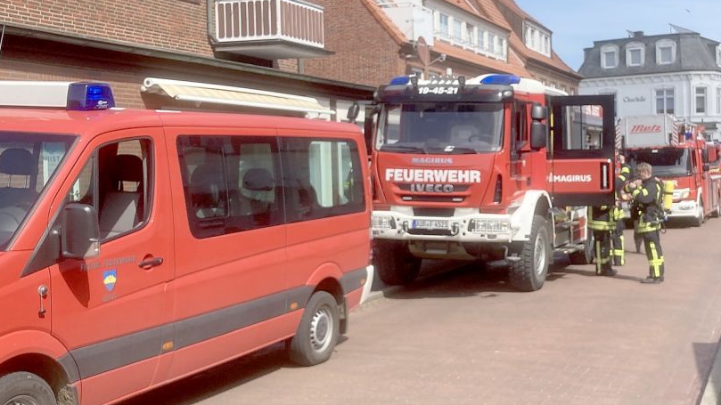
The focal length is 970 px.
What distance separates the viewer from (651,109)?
69940mm

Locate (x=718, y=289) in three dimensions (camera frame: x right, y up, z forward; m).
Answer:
(4.93, -1.20, 13.28)

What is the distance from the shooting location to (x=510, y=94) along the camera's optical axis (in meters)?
12.9

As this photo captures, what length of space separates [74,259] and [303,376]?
2967mm

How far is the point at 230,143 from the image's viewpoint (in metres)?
7.29

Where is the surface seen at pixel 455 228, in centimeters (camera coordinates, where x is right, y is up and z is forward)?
(125, -34, 1270)

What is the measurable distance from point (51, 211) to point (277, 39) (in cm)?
1624

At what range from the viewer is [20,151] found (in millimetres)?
5833

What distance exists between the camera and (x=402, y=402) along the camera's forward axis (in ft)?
23.4

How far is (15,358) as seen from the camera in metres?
5.35

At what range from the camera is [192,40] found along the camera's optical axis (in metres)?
20.5

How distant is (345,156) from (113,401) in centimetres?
374

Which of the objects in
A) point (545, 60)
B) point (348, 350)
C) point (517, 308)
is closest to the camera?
point (348, 350)

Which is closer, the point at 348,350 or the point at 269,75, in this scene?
the point at 348,350

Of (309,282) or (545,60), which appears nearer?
(309,282)

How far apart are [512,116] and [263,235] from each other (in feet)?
20.6

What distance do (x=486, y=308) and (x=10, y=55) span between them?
7623mm

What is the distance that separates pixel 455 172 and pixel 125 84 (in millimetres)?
6485

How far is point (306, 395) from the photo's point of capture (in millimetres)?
7426

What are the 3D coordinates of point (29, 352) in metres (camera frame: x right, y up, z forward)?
(-1.81, -0.82, 5.34)

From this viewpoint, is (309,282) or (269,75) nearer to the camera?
(309,282)

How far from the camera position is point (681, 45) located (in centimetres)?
6983

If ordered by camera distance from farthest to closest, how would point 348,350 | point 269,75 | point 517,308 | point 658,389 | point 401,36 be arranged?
point 401,36
point 269,75
point 517,308
point 348,350
point 658,389
